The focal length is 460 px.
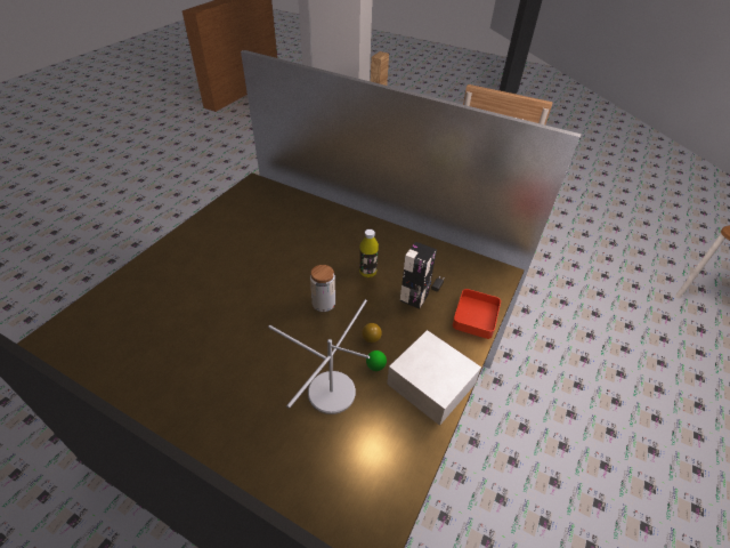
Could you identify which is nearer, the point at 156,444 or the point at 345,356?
the point at 156,444

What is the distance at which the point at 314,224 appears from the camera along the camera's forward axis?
1.739 m

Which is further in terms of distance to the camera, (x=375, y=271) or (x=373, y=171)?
(x=373, y=171)

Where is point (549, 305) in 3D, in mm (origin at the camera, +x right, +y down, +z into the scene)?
(963, 164, 2394)

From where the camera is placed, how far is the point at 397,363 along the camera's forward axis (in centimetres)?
120.0

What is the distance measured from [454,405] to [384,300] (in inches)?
16.43

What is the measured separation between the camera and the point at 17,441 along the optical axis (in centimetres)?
179.5

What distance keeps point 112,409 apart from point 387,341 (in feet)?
2.394

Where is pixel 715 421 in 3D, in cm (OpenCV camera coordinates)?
(148.9, 62.7, 194.5)

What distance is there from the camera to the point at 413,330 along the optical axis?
1388 mm

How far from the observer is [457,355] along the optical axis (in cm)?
122.4

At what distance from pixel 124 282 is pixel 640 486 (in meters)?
2.005

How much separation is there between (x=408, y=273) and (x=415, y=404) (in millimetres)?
385

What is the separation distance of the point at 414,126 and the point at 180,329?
0.984 m

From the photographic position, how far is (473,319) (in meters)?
1.423

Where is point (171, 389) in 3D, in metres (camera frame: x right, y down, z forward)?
(-0.515, 0.308, 1.220)

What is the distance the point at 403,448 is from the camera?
44.29 inches

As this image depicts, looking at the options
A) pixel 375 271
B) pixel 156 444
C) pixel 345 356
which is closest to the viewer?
pixel 156 444

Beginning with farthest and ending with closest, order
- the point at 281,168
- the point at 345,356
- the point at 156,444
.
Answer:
1. the point at 281,168
2. the point at 345,356
3. the point at 156,444

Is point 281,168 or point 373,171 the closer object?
point 373,171

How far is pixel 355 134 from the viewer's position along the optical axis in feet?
5.460

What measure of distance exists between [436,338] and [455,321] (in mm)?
141

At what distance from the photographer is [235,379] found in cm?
124.8
